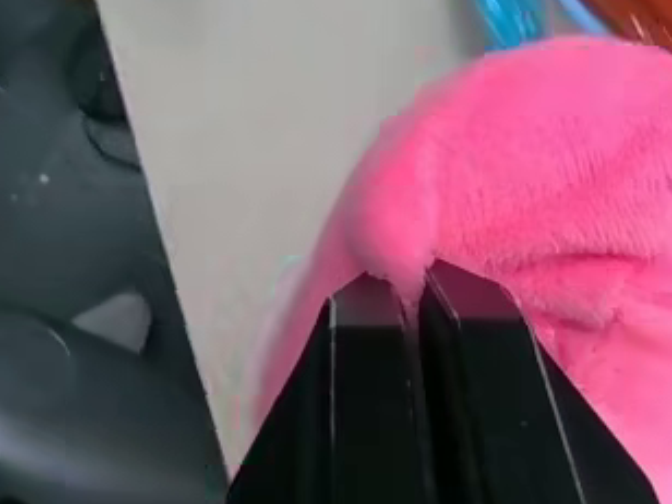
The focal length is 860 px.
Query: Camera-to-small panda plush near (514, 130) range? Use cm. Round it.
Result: can't see any small panda plush
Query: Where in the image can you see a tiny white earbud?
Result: no tiny white earbud in this image
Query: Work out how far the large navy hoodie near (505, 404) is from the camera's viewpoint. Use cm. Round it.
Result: not visible
